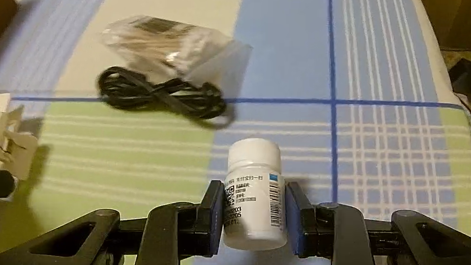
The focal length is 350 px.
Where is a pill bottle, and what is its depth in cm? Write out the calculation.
Position in the image: (255, 194)
Edges: (255, 138), (255, 251)
Span in the image = 251 - 138 = 113 px
True span ~ 4.6 cm
Depth = focal length * true span / span in the image = 350 * 4.6 / 113 = 14.2 cm
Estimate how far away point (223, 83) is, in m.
0.249
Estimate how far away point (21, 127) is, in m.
0.249
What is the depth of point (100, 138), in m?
0.234
